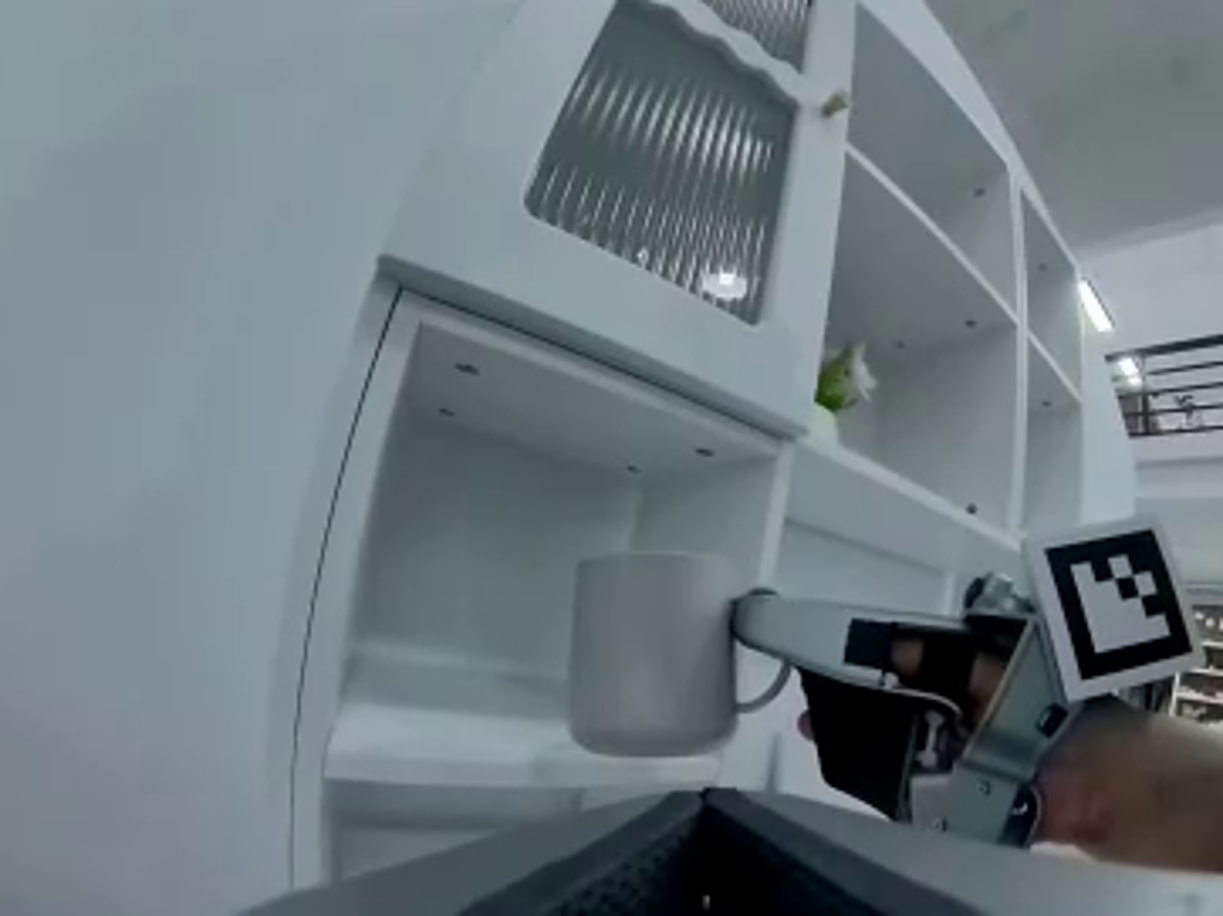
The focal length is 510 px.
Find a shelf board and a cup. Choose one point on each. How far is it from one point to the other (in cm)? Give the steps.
Shelf board: at (910, 292), depth ≈ 61.9 cm
Cup: at (650, 623), depth ≈ 23.8 cm
Gap across the image ≈ 48.2 cm
Depth gap = 61.9 − 23.8 = 38.1 cm
Straight-line distance = √(gap across the image² + depth gap²) = √(48.2² + 38.1²) = 61.4 cm
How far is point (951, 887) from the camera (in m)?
0.062
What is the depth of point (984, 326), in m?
0.645
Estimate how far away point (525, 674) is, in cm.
49.9
